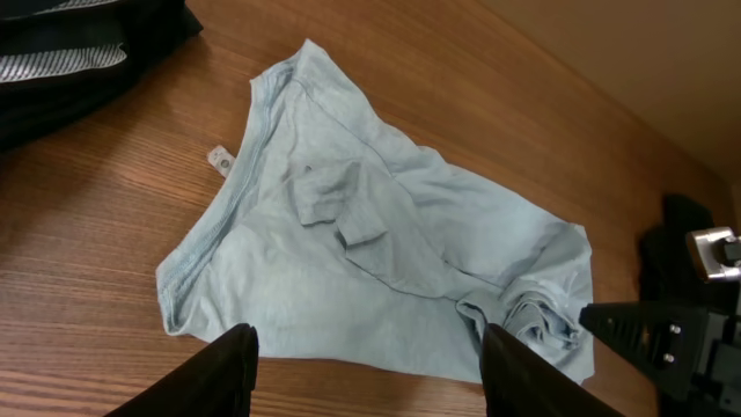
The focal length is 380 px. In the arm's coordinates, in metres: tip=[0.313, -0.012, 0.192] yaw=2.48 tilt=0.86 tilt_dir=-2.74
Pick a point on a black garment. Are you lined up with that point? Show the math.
Black garment: pixel (145, 27)
Going straight down, the gripper lands at: (229, 321)
Error right in the image ≈ -0.077 m
Error up in the image ≈ 0.179 m
Image right, in the arm's axes = (cos(yaw), sin(yaw)) = (cos(2.48), sin(2.48)) = (-0.789, 0.614)
Image up, in the arm's axes = (-sin(yaw), cos(yaw)) = (-0.614, -0.789)
Move = error right * image right + error up * image up = -0.077 * (-0.789, 0.614) + 0.179 * (-0.614, -0.789) = (-0.049, -0.189) m
Target = tip + move = (0.313, -0.012) + (-0.049, -0.189) = (0.264, -0.201) m
Length of the move = sqrt((-0.049)^2 + (-0.189)^2) = 0.195 m
Lined up (within 0.02 m)? 0.195 >= 0.02, so no
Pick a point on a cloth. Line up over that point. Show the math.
Cloth: pixel (359, 248)
Going straight down, the gripper lands at: (229, 321)
Error right in the image ≈ 0.102 m
Error up in the image ≈ 0.062 m
Image right, in the arm's axes = (cos(yaw), sin(yaw)) = (cos(2.48), sin(2.48)) = (-0.789, 0.614)
Image up, in the arm's axes = (-sin(yaw), cos(yaw)) = (-0.614, -0.789)
Move = error right * image right + error up * image up = 0.102 * (-0.789, 0.614) + 0.062 * (-0.614, -0.789) = (-0.119, 0.014) m
Target = tip + move = (0.313, -0.012) + (-0.119, 0.014) = (0.194, 0.002) m
Length of the move = sqrt((-0.119)^2 + 0.014^2) = 0.120 m
Lined up already (within 0.02 m)? 0.120 >= 0.02, so no
